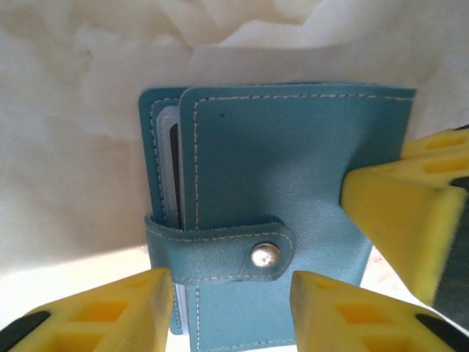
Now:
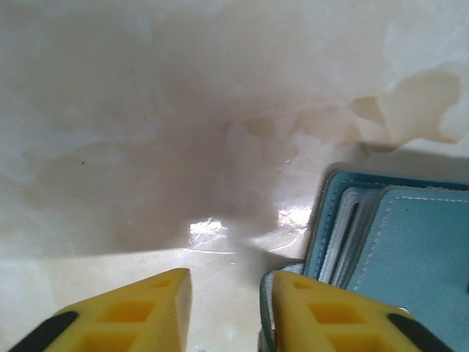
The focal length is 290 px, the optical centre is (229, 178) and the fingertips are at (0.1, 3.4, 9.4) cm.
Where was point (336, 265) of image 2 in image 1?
[179, 205]
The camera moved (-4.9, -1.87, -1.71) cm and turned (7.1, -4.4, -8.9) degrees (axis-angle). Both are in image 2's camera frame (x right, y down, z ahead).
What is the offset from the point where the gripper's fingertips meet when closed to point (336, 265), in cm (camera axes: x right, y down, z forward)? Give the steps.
In image 1: (179, 205)
Lens distortion: small
Without the rotation = (179, 205) rotated by (-7.1, 4.4, 8.9) degrees = (195, 235)
Parallax in x = 195 - 336 = -141 px
Pixels from centre = 195 - 229 = -34 px
Depth = (focal length * move right - pixels from centre * move ahead) / parallax = (290 * (-4.9) - (-34) * (-1.71)) / (-141) = (-1421 - 58.14) / (-141) = -1479.14 / (-141) = 10.5 cm
Right of the camera = (x - centre x) * depth / focal length = (336 - 229) * 10.5 / 290 = 3.9 cm
Down from the camera = (y - centre y) * depth / focal length = (265 - 178) * 10.5 / 290 = 3.1 cm
Offset = (right, down, depth) - fingertips = (3.9, 3.1, 10.5) - (0.1, 3.4, 9.4) = (3.8, -0.3, 1.1) cm
Between the fingers? maybe
